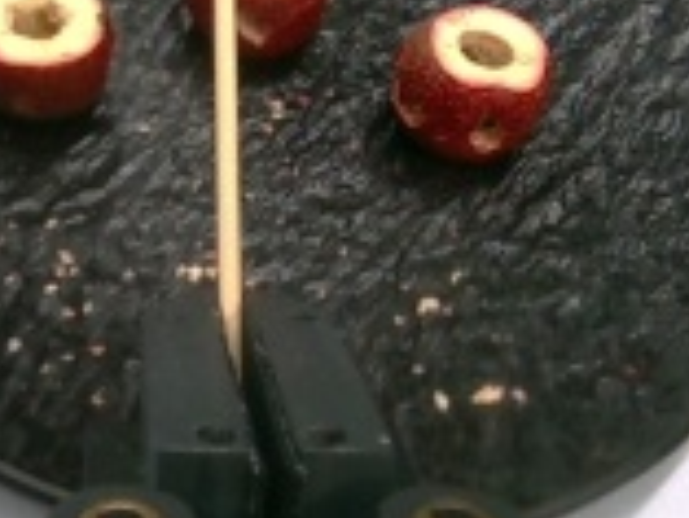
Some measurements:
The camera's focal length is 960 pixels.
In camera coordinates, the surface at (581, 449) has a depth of 16.3 cm.
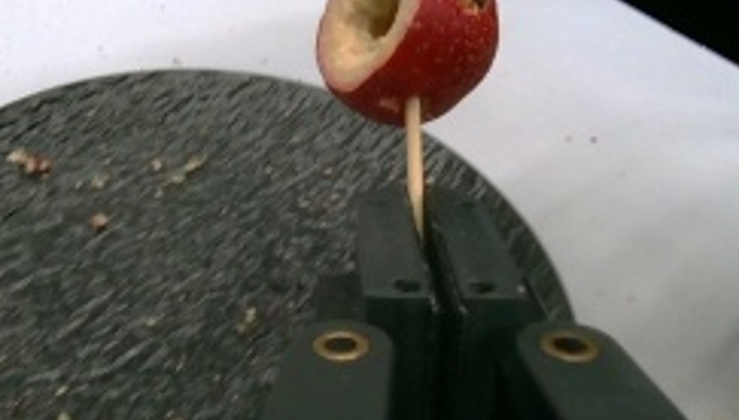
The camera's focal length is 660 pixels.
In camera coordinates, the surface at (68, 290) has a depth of 18.7 cm.
